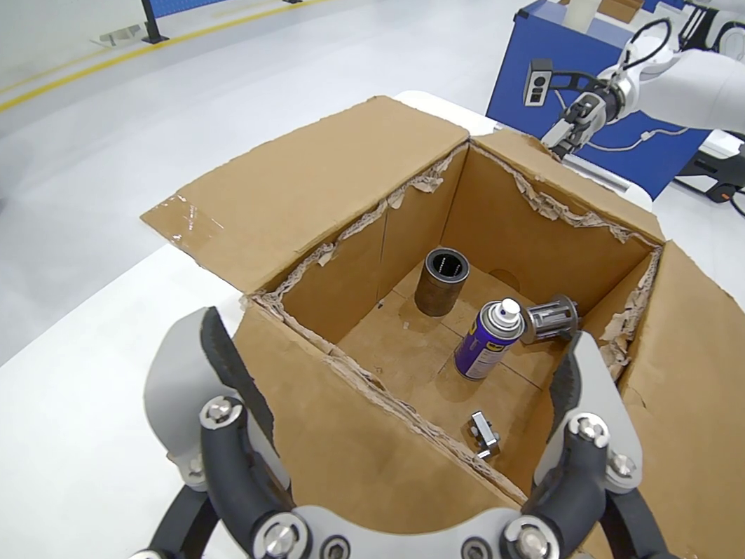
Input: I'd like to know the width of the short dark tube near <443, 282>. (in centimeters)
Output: Around 4.7 centimeters, I'd say.
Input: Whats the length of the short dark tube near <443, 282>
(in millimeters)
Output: I make the short dark tube near <443, 282> about 84 millimeters.
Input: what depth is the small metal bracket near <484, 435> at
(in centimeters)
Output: 32.3 centimeters.
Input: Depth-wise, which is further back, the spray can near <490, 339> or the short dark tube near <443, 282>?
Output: The short dark tube is further away.
